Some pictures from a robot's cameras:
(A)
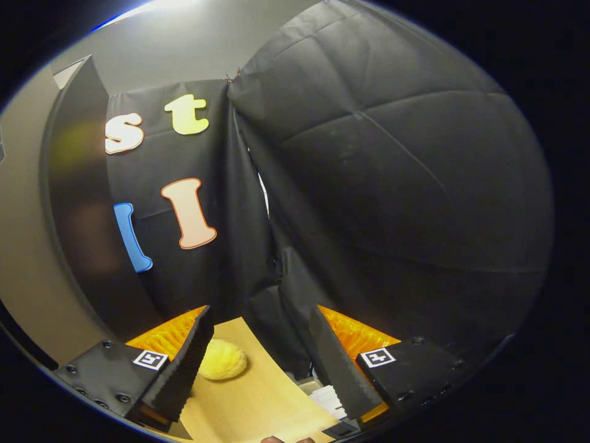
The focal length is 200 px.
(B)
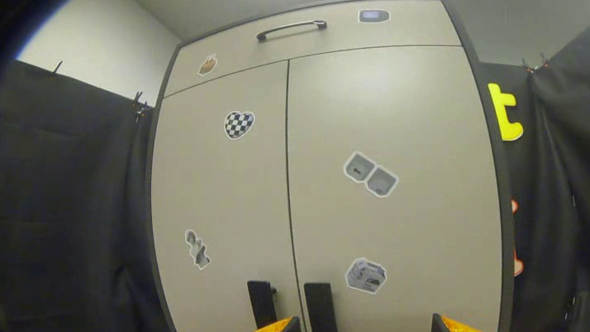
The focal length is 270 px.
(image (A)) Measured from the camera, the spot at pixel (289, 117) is 542 millimetres away.
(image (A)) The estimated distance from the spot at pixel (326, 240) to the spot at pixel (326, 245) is 20 millimetres.
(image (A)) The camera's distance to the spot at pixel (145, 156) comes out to 588 millimetres.
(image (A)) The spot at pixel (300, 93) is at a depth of 470 millimetres.
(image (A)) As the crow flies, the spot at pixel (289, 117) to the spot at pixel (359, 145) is 270 millimetres.
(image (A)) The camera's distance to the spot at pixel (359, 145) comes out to 406 millimetres.
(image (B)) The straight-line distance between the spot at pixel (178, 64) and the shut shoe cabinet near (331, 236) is 507 millimetres.
